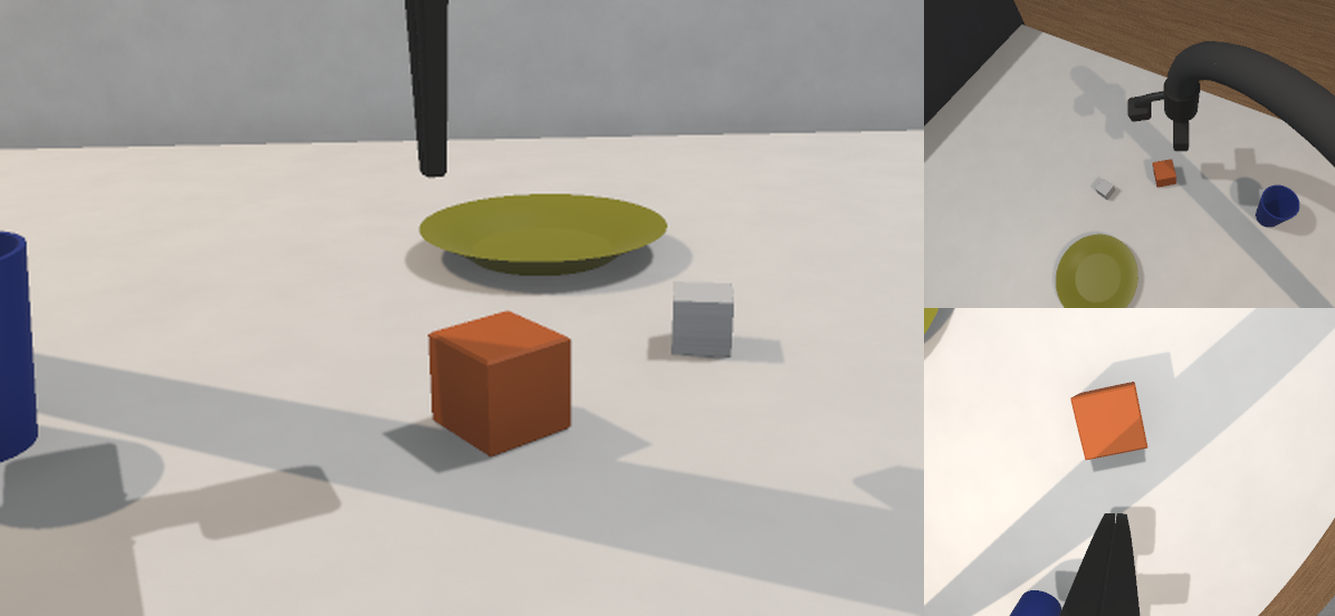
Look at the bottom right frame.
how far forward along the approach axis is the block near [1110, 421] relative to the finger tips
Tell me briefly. I'd say 7.7 centimetres.
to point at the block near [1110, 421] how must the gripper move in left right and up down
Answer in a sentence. Move 0.9 centimetres to the left and 3.4 centimetres up to align with the block near [1110, 421].
